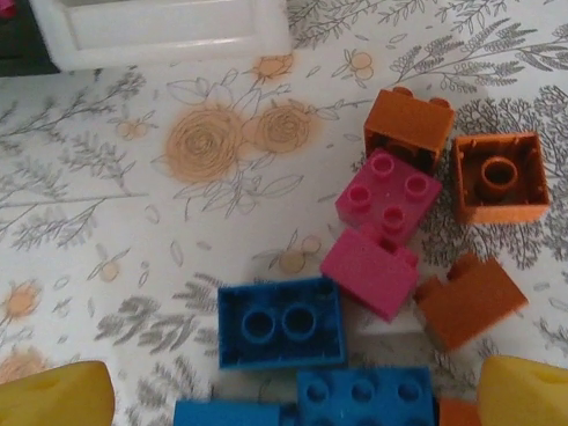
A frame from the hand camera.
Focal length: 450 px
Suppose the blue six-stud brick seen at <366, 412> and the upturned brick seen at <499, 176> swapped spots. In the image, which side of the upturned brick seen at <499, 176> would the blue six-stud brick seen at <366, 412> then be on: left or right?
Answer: right
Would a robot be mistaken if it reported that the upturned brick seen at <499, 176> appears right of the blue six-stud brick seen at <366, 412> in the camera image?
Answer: no
